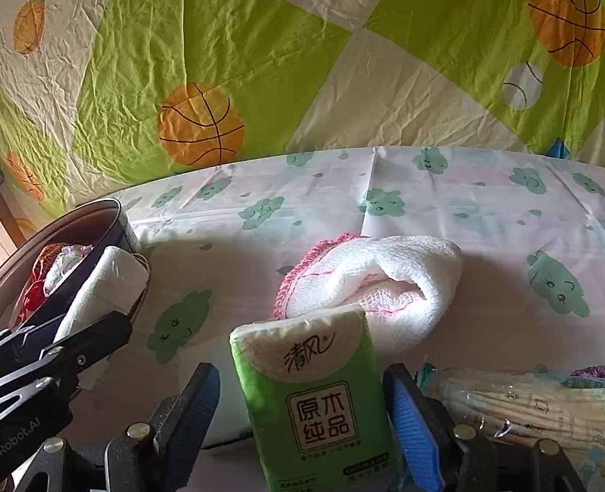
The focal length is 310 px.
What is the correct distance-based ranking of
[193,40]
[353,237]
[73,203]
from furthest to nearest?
[73,203] > [193,40] > [353,237]

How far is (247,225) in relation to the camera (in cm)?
30.5

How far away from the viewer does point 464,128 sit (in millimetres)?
356

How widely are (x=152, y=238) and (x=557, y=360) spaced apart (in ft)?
1.287

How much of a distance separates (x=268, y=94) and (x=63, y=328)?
1.197 ft

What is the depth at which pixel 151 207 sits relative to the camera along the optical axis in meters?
0.432

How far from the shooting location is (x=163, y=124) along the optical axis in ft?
1.400

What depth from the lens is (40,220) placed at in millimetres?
690

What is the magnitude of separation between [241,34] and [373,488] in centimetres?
44.4

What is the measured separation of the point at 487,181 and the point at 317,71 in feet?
0.786

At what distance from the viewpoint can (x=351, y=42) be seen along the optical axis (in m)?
0.319

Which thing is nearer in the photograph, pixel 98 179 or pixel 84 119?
pixel 84 119

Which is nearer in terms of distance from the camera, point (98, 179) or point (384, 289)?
point (384, 289)

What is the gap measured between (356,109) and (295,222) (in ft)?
0.671

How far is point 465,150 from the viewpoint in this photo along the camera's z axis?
356 millimetres

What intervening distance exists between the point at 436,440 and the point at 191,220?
1.118 feet

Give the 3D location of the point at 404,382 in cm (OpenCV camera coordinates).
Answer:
(3.5, 4.5, 9.4)

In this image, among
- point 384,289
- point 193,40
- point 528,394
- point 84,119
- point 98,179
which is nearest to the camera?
point 528,394

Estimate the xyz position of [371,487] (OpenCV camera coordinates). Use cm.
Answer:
(2.9, 9.8, 9.8)

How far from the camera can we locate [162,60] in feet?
1.167

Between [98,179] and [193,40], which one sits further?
[98,179]

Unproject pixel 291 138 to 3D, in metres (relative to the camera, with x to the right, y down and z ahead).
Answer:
(-0.016, -0.156, 0.432)

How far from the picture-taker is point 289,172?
1.306 feet
